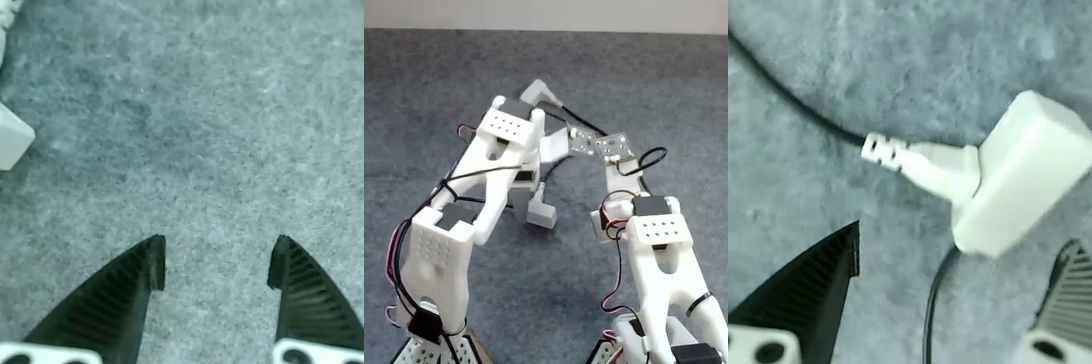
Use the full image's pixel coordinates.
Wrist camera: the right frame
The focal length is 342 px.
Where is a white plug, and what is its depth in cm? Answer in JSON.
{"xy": [1028, 179], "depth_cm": 9.5}
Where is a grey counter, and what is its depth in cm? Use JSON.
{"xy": [746, 137], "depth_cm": 12.1}
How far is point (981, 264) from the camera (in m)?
0.146
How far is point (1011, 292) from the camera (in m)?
0.153
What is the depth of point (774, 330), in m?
0.078
